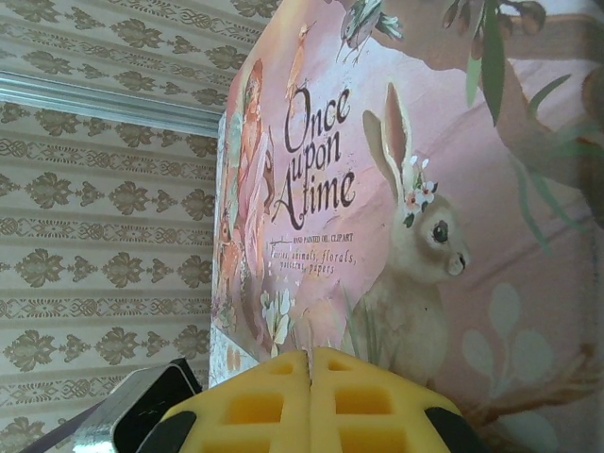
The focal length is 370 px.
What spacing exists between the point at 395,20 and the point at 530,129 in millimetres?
56

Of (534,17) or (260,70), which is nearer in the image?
(534,17)

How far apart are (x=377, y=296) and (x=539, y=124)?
0.054 metres

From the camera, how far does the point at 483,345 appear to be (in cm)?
6.7

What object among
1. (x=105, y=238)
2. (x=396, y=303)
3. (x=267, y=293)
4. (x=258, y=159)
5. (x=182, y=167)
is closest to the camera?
(x=396, y=303)

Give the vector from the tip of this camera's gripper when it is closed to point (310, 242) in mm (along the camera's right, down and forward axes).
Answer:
(1, -30, 43)

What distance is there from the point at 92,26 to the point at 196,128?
0.929 ft

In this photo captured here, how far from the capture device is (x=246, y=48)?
22.70 inches

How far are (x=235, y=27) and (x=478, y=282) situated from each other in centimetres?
56.4

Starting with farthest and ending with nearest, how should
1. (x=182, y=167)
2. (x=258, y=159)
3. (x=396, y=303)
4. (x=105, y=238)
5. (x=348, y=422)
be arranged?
(x=182, y=167), (x=105, y=238), (x=258, y=159), (x=396, y=303), (x=348, y=422)

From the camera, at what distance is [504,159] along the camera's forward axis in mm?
66

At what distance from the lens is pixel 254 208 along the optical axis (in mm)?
198

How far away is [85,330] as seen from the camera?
667 mm

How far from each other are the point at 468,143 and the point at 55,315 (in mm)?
770

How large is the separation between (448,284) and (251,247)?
13.7 cm

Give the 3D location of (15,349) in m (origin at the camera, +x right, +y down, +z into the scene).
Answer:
(-0.493, 0.210, 0.621)

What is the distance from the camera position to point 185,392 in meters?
0.165

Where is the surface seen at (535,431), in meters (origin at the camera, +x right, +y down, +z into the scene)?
(0.037, 0.033, 0.058)

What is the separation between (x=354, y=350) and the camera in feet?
0.346

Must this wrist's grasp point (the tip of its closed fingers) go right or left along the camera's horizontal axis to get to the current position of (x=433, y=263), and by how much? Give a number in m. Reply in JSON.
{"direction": "right", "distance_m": 0.027}

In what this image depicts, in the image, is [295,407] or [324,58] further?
[324,58]

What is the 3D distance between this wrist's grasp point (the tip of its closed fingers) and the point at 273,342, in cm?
7.5

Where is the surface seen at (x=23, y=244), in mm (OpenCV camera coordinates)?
(-498, 33, 644)

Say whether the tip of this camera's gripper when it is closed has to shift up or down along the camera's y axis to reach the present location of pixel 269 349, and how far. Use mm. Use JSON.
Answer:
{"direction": "down", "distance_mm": 21}

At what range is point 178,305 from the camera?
0.740m

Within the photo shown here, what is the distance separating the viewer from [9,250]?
25.01 inches

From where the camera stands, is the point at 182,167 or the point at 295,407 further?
the point at 182,167
